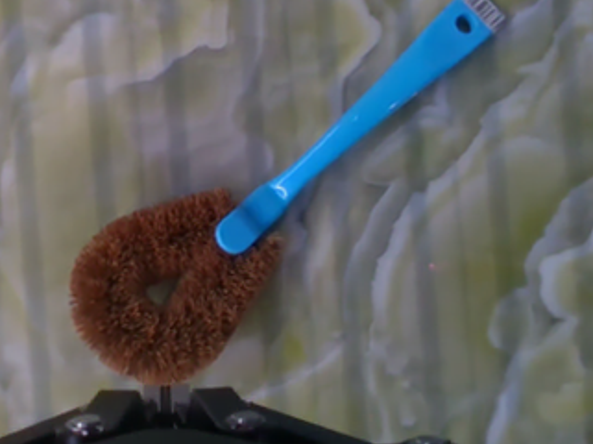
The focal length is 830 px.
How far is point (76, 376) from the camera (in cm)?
42.9
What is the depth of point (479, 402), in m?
0.427
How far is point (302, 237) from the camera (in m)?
0.428
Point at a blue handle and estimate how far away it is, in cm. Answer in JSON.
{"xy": [470, 19], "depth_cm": 41.4}
